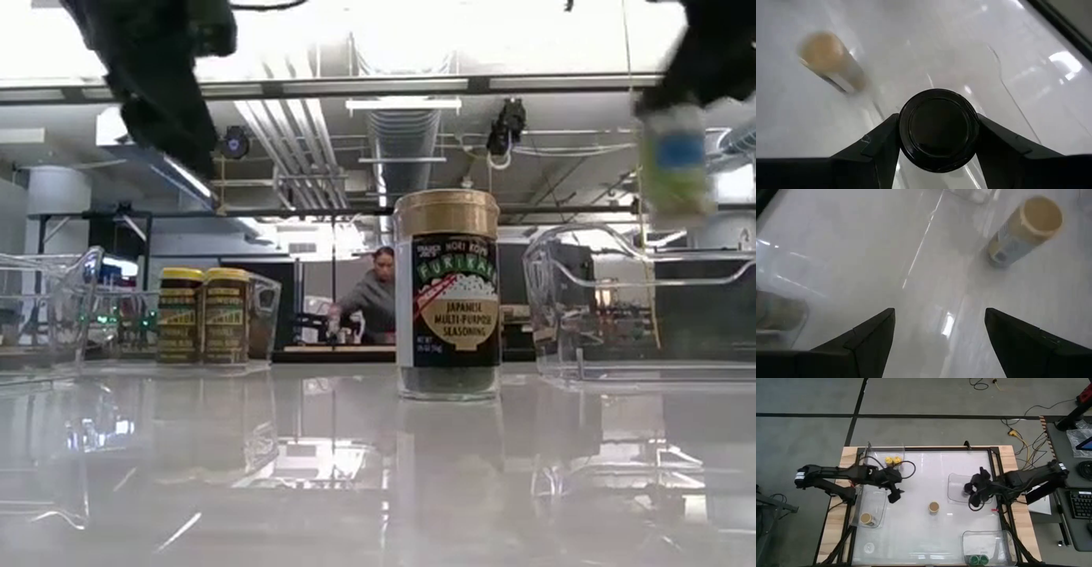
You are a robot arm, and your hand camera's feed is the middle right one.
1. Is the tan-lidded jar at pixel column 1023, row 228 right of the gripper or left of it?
The tan-lidded jar at pixel column 1023, row 228? right.
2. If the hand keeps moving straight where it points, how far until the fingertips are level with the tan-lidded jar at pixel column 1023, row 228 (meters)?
The tan-lidded jar at pixel column 1023, row 228 is 0.125 meters ahead.
